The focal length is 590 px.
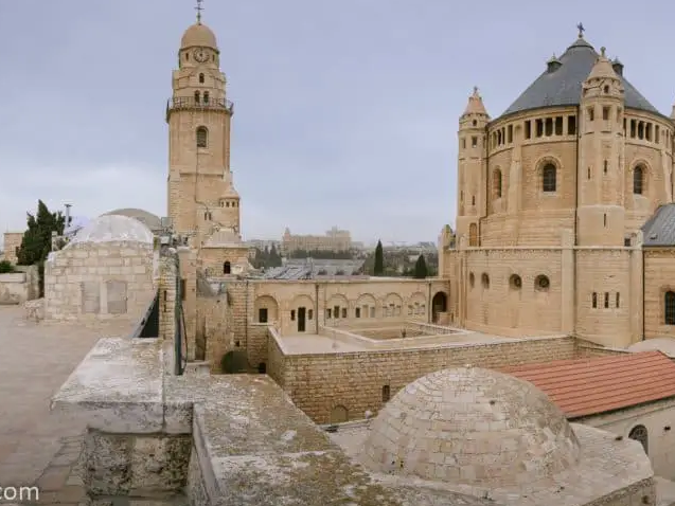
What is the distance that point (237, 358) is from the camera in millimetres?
25749

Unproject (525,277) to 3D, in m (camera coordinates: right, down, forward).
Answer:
(8.49, 1.13, 27.59)

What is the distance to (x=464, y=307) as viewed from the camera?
3088 cm

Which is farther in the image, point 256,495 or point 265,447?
point 265,447

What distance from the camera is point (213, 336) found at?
2435 centimetres

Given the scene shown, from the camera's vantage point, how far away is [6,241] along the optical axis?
37.6 metres

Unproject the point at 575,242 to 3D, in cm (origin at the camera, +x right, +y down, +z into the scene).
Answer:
(1048, -45, 2692)

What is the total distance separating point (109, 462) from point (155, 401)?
38 centimetres

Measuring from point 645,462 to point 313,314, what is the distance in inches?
862

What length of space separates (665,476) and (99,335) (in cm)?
1526

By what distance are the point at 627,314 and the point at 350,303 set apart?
13.2 meters

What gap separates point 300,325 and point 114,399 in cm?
2827

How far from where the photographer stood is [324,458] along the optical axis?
230 cm

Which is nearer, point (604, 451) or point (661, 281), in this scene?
point (604, 451)

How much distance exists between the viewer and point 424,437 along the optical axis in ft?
31.1

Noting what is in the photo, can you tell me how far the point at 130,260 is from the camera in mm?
12068

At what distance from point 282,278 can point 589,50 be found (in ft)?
65.4

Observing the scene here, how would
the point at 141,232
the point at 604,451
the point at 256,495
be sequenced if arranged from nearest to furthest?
1. the point at 256,495
2. the point at 604,451
3. the point at 141,232

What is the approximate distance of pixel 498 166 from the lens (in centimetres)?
3064

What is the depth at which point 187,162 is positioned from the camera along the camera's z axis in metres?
39.3

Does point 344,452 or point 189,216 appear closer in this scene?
point 344,452

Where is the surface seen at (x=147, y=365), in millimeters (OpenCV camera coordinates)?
(-1262, 749, 3802)

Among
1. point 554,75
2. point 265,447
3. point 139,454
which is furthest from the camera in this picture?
point 554,75
